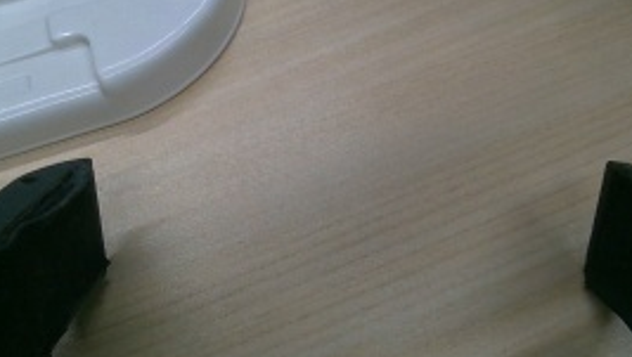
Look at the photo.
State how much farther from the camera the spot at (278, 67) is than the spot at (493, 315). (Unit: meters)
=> 0.020 meters
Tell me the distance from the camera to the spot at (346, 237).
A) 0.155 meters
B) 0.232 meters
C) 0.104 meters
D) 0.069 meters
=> C)
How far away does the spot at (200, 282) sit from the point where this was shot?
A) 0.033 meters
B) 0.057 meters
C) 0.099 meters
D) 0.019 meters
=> C)
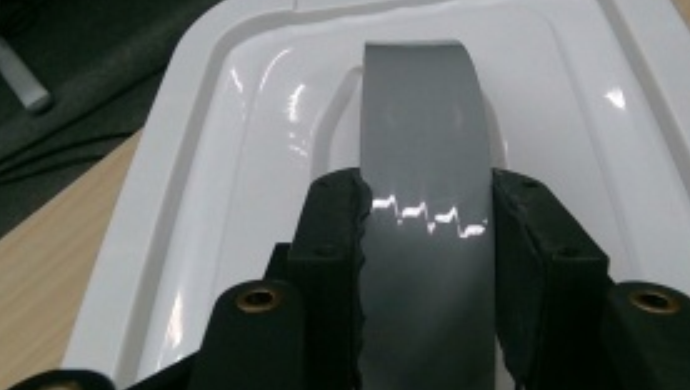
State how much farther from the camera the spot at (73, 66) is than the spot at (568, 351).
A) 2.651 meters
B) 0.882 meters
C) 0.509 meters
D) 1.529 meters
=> D)
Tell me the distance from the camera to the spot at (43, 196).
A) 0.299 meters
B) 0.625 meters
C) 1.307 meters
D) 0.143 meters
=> C)
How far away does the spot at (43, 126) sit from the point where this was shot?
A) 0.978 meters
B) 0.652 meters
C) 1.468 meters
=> C)
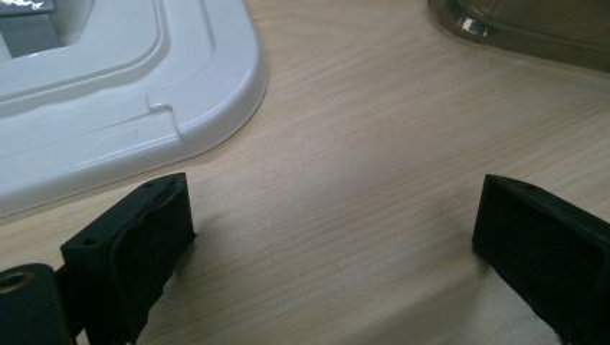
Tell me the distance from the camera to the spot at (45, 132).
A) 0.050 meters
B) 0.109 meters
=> B)
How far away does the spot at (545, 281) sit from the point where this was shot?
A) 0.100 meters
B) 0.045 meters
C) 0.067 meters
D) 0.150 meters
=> C)
